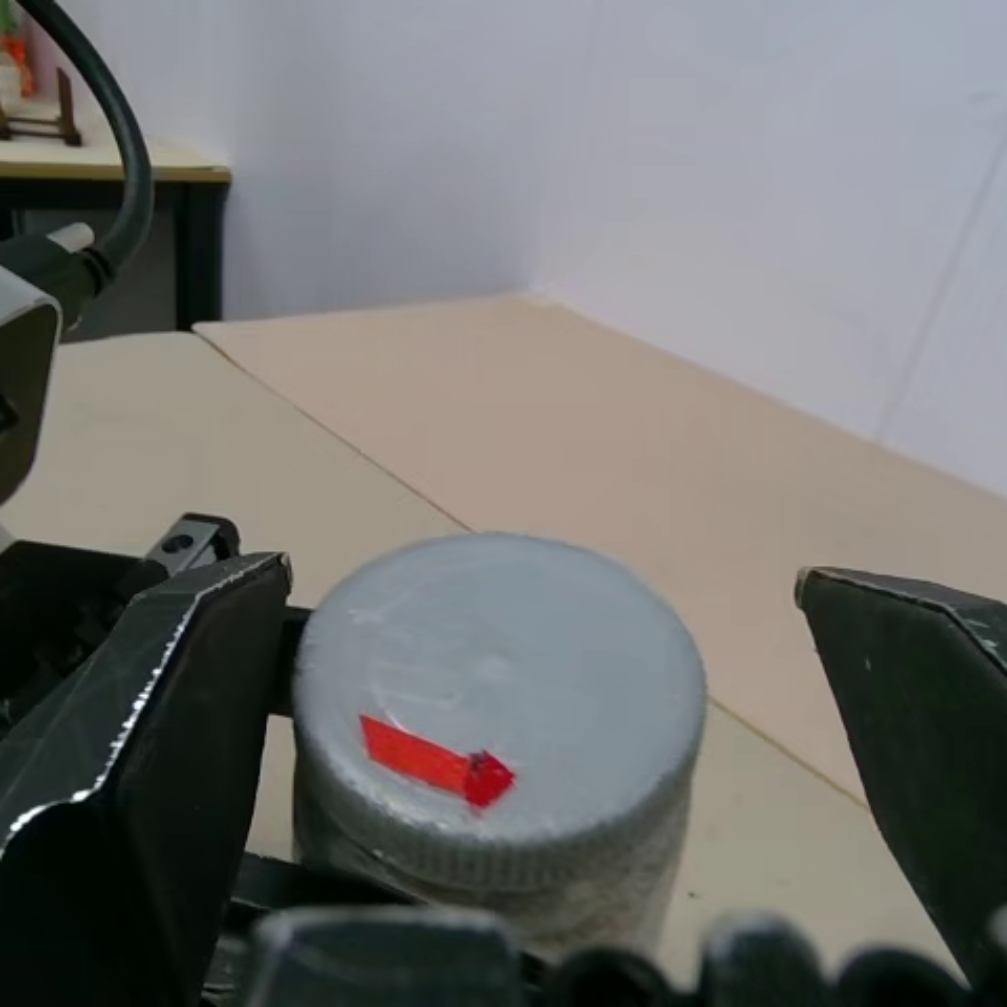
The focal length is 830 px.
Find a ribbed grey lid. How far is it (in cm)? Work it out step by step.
Pixel: (517, 649)
Opposite edges: (294, 711), (703, 711)
Size in the image = 703 − 294 = 409 px
True size ≈ 4.8 cm
Depth = focal length × true size ÷ size in the image = 830 × 4.8 ÷ 409 = 9.7 cm
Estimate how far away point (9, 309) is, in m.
0.108
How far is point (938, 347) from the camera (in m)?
0.640
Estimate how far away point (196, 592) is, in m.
0.081
